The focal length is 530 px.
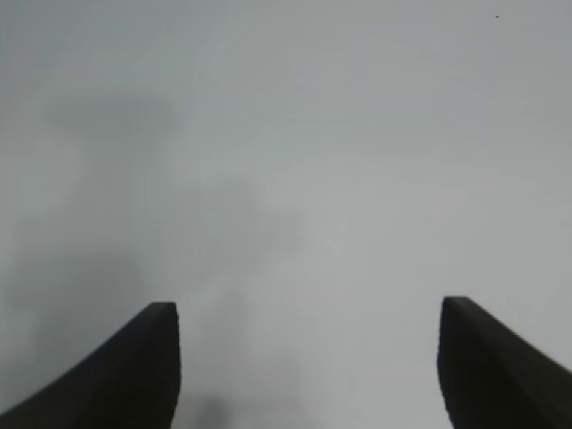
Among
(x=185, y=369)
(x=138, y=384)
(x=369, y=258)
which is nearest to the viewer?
(x=138, y=384)

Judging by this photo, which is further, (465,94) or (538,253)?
(465,94)

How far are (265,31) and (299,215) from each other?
0.564 ft

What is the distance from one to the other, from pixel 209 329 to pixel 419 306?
0.132m

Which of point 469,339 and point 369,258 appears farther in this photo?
point 369,258

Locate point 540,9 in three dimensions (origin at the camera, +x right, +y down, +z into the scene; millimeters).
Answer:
(221, -179, 458)

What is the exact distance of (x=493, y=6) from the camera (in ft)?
1.504

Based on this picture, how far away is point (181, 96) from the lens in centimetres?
40.9

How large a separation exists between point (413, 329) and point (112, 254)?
19.8 centimetres

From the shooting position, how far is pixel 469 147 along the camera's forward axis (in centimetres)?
39.4

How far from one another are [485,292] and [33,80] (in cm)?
36.2

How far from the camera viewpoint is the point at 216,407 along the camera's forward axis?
1.025 feet

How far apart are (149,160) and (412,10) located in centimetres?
25.8

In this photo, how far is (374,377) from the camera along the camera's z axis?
0.321 m

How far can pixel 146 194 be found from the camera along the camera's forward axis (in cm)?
37.1

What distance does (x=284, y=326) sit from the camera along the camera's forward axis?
333 millimetres

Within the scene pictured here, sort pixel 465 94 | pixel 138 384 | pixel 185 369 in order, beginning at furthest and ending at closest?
1. pixel 465 94
2. pixel 185 369
3. pixel 138 384

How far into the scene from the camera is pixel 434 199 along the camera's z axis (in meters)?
0.374

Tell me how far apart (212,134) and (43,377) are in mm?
191

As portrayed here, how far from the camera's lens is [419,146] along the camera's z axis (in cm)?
39.3

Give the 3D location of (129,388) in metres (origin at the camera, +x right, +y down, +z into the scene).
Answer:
(-0.026, 0.029, 0.092)

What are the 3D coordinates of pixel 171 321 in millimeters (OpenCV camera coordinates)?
(-24, 22, 113)

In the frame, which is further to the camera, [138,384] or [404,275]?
[404,275]
